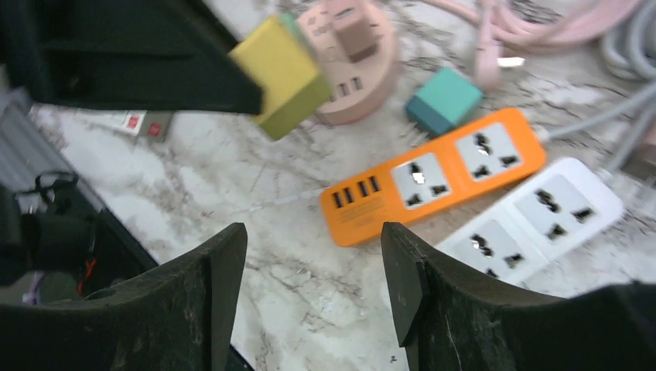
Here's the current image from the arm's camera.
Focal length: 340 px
With the yellow plug seen at x=271, y=57 and the orange power strip seen at x=481, y=158 compared, the object at the greater distance from the fingertips is the orange power strip.
To line the teal plug seen at x=442, y=103 up with the gripper, the robot's other arm would have to move it in this image to the left.
Pushing the teal plug seen at x=442, y=103 to the yellow plug seen at x=271, y=57 moves it, in depth from the camera, closer
